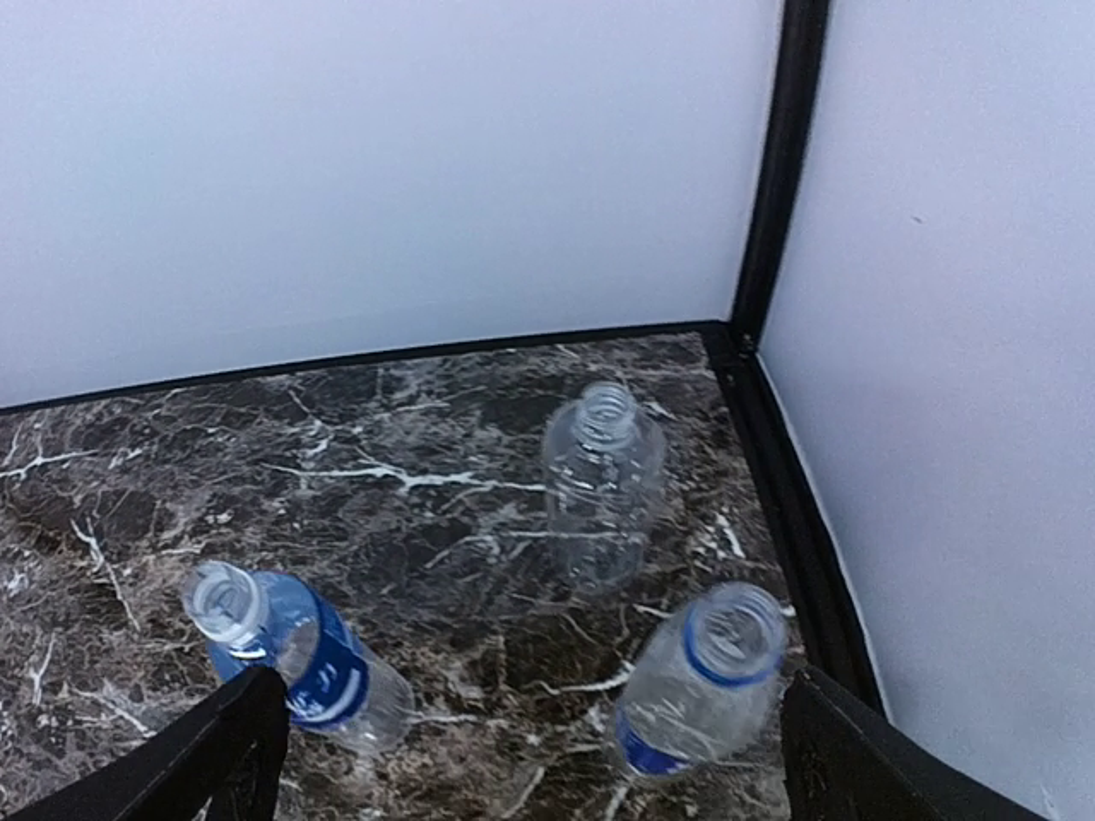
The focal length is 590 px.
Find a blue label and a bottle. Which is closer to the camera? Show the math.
Blue label: pixel (637, 748), depth ≈ 22.5 cm
Bottle: pixel (603, 445), depth ≈ 29.8 cm
Comparison: 22.5 < 29.8
Closer to the camera: blue label
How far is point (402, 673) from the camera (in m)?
0.369
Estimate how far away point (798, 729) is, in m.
0.086
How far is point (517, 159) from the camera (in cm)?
46.1
